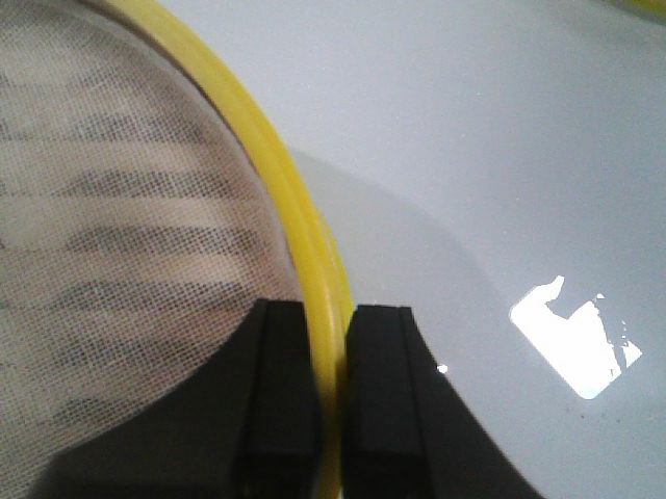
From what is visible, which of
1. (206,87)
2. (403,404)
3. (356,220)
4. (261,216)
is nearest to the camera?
(403,404)

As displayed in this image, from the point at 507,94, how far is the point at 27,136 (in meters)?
0.194

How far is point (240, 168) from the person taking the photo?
14.5 cm

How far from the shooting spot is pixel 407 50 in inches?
9.49

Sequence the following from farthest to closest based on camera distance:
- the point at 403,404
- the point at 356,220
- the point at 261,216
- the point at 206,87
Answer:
the point at 356,220, the point at 261,216, the point at 206,87, the point at 403,404

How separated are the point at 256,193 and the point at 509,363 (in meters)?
0.143

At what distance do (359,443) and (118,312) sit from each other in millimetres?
98

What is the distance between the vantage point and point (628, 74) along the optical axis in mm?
236

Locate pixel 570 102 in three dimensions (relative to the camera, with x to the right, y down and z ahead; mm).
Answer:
(108, -57, 235)

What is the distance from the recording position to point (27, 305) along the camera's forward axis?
0.150 meters

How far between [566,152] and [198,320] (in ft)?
0.588

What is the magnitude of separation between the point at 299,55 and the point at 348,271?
10.5cm

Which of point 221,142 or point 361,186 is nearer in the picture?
point 221,142

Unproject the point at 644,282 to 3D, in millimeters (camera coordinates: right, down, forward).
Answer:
(136, 24, 224)

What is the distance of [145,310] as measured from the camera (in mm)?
145

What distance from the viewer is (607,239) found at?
227 millimetres

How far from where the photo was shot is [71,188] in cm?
15.1

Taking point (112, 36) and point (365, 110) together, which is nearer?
point (112, 36)

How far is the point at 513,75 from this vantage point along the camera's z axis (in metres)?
0.238

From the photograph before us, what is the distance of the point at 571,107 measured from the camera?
23.5 centimetres

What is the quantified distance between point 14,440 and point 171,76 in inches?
4.41

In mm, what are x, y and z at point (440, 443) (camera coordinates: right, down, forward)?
(15, 31, 74)

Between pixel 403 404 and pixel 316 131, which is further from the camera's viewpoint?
pixel 316 131
